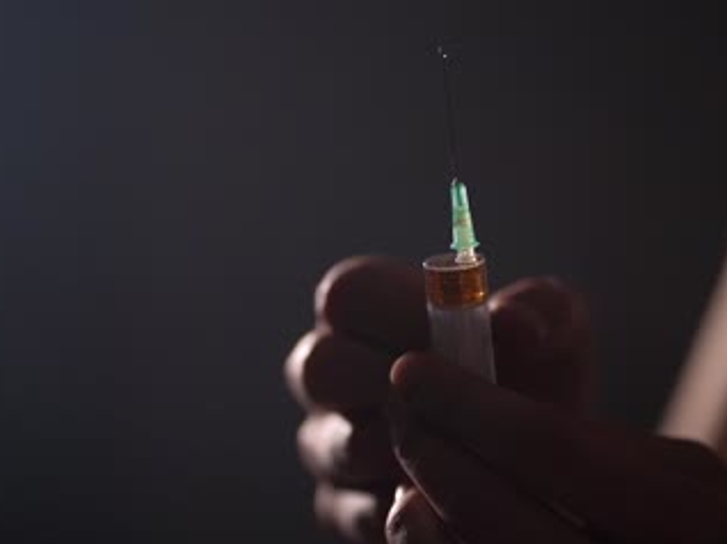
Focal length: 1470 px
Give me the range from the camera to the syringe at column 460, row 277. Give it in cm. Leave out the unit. 40.1
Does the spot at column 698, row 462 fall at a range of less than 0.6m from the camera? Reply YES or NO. YES
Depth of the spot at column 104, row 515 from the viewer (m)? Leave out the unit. 0.585
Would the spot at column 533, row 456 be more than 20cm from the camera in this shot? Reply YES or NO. YES
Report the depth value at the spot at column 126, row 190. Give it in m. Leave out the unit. 0.576
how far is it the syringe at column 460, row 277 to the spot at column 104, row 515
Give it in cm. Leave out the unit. 25.1
